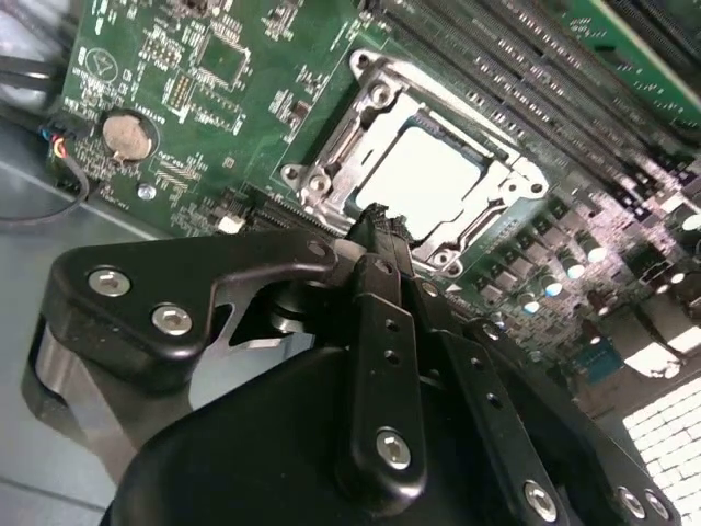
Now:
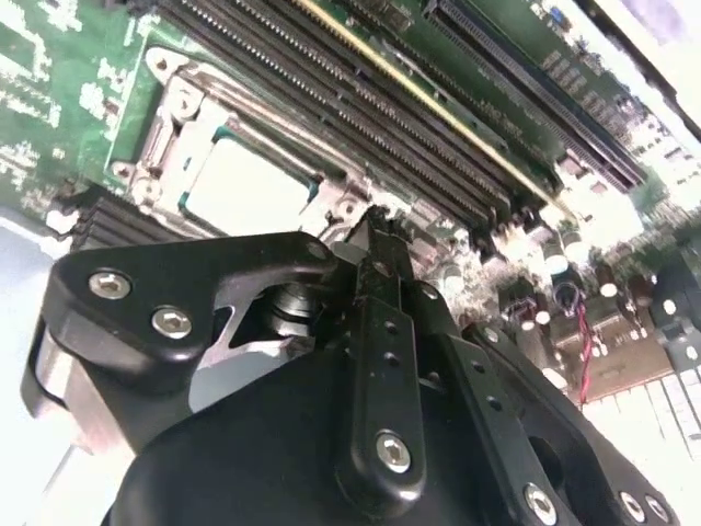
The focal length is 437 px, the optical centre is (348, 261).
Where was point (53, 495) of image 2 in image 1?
hidden
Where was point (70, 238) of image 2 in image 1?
hidden
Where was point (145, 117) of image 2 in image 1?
[329, 117]
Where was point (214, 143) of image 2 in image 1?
[400, 133]
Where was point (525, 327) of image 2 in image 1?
[659, 290]
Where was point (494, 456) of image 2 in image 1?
on the gripper
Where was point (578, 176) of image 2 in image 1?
out of view
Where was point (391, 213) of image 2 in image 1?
[545, 189]
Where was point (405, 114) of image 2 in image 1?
[577, 91]
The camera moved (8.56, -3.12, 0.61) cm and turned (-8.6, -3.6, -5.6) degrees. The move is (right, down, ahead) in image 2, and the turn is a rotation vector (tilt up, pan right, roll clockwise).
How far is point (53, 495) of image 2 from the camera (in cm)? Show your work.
In image 1: hidden, so can't triangulate
Depth ≈ 16.3 cm
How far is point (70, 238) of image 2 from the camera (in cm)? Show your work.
In image 1: hidden, so can't triangulate
Depth ≈ 19.7 cm
